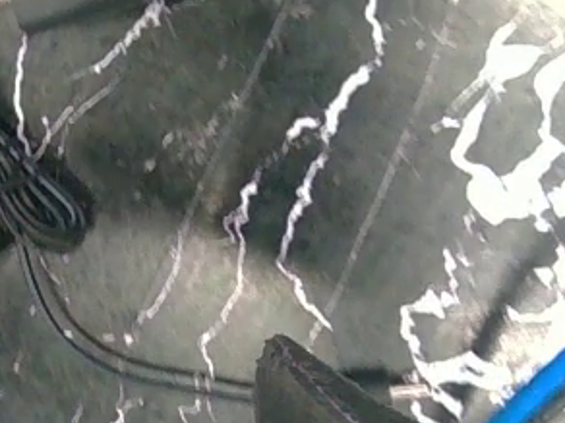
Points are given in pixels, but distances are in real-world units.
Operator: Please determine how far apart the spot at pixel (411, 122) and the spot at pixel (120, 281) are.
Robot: Estimated: 0.082 metres.
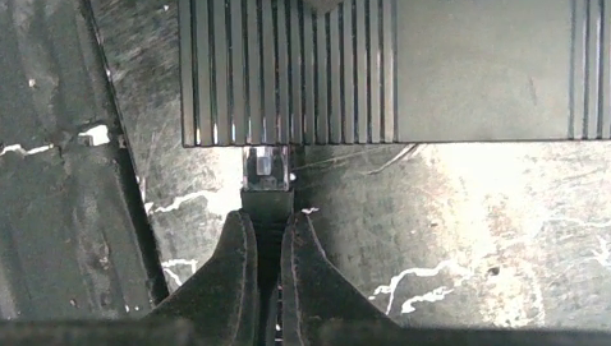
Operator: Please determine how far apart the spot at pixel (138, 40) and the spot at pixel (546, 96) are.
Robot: Estimated: 0.108 metres.
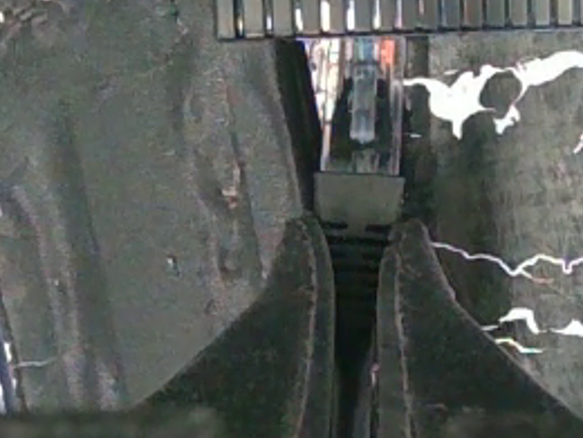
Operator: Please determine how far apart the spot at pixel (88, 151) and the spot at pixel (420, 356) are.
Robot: Estimated: 0.100 metres.
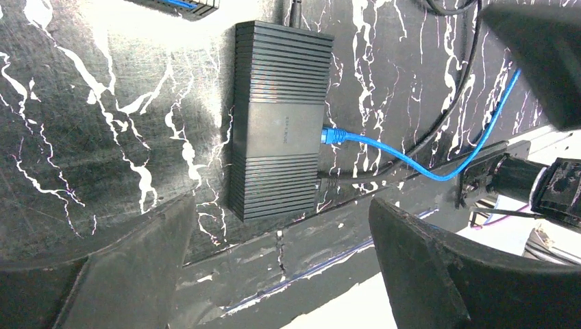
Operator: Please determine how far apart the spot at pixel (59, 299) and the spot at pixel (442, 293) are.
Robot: Estimated: 0.093 metres.
